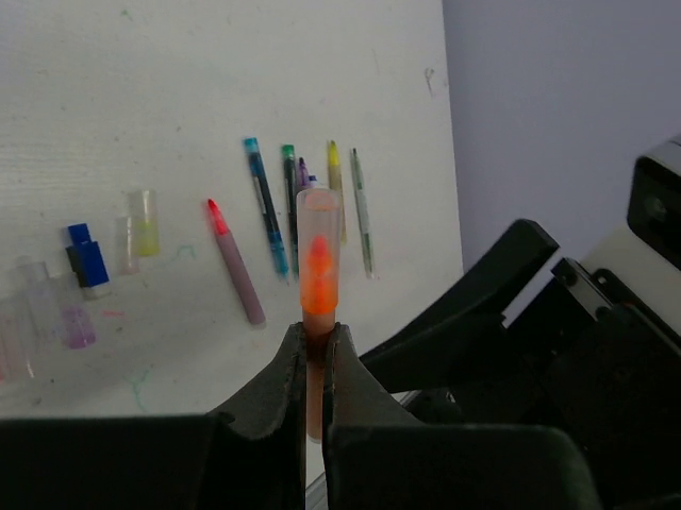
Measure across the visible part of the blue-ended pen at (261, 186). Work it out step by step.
Real size ≈ 11.6 cm
Edges: (249, 138), (284, 277)
Apparent size = √((284 - 249)² + (277 - 138)²) = 143 px
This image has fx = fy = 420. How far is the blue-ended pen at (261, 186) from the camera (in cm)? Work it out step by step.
Depth = focal length · real size / apparent size = 420 · 11.6 / 143 = 34.1 cm
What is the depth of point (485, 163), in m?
0.746
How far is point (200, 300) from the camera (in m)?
0.285
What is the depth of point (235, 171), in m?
0.314
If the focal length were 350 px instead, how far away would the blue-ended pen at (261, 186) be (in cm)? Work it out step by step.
Depth = focal length · real size / apparent size = 350 · 11.6 / 143 = 28.4 cm
